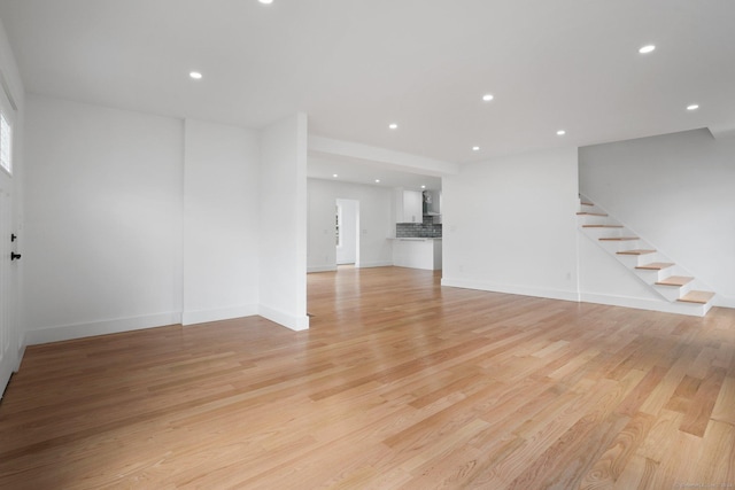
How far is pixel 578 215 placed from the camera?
5.48 meters

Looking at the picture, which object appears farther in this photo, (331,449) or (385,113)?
(385,113)

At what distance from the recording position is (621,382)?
253 centimetres

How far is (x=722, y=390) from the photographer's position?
2391mm

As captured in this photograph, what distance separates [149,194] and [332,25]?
3021 mm

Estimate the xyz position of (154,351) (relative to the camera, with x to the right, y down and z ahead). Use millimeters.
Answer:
(-1956, 980, 3238)

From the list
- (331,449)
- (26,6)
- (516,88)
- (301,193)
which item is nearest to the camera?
(331,449)

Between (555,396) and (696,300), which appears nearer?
(555,396)

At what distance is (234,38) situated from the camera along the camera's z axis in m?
2.45

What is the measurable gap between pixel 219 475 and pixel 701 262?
264 inches

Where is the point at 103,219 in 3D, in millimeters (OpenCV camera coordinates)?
(-2847, -273, 3811)

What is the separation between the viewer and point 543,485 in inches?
58.1

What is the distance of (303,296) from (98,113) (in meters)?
2.95

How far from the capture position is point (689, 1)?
6.80ft

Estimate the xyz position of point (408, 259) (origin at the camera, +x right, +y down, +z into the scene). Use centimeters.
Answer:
(127, 47, 1102)

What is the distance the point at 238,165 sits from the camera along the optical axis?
4.55 metres

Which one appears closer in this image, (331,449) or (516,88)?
(331,449)

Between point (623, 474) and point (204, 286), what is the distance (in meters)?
4.22

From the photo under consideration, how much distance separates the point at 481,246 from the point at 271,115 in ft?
14.7

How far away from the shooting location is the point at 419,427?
6.35 feet

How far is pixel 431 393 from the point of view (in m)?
2.36

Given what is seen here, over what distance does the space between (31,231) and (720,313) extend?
26.5ft

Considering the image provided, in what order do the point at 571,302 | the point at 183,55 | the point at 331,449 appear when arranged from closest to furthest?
the point at 331,449 < the point at 183,55 < the point at 571,302
